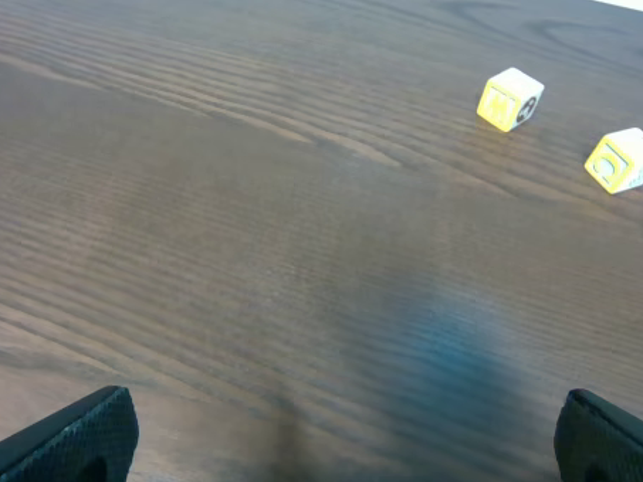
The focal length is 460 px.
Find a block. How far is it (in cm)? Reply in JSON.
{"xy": [507, 105], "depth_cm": 32.8}
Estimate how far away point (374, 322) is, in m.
0.23
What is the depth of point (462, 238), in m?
0.27
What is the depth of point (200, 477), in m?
0.18
